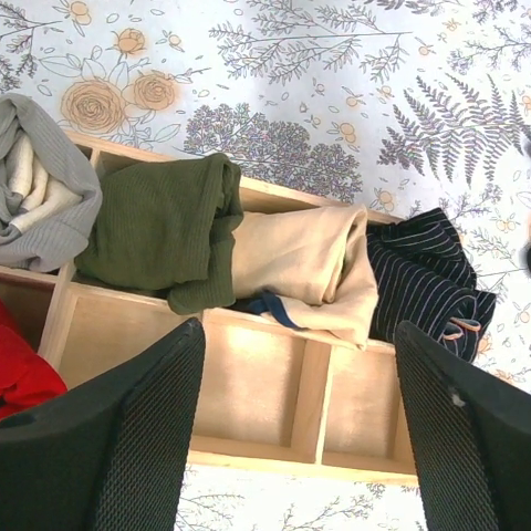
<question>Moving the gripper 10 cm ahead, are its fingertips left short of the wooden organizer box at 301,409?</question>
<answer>no</answer>
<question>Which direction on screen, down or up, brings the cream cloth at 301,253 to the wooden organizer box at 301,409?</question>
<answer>down</answer>
